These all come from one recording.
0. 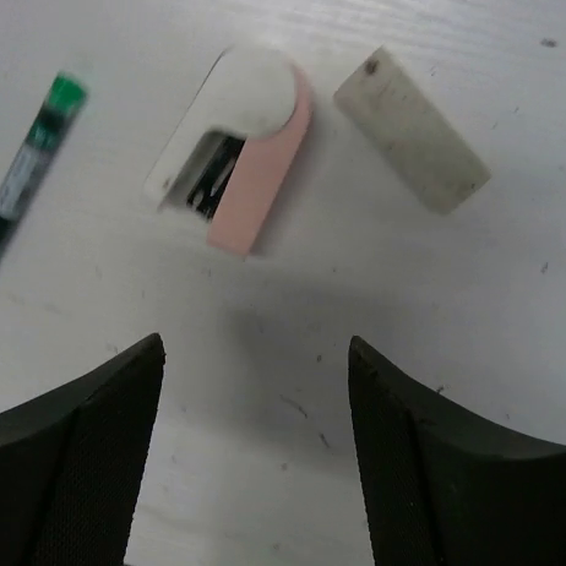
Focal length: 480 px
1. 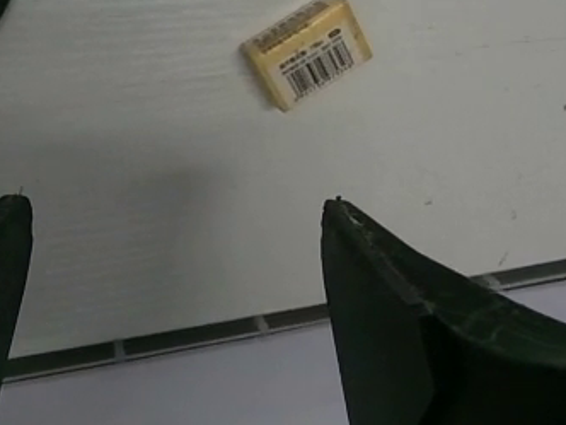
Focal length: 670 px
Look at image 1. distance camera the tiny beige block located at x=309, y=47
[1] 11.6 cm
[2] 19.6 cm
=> 2
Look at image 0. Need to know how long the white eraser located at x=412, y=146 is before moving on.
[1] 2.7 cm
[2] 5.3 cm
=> 2
